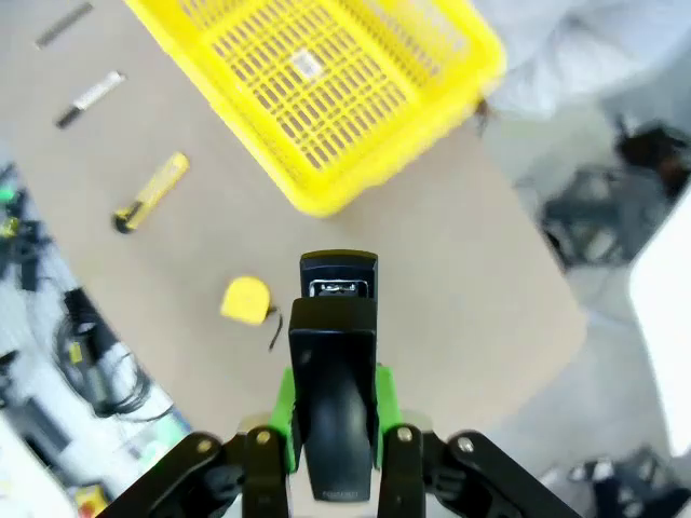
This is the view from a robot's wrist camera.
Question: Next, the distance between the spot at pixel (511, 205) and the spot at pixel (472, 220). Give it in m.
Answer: They're about 0.056 m apart.

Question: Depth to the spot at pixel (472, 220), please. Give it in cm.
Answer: It's 47.8 cm away.

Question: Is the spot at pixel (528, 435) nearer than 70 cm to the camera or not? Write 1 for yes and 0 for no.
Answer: 0

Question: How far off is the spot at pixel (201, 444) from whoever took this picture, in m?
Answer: Looks like 0.096 m.

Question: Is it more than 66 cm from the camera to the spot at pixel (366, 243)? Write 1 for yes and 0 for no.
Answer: 0

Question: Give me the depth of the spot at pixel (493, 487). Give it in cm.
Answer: Depth: 8.2 cm.

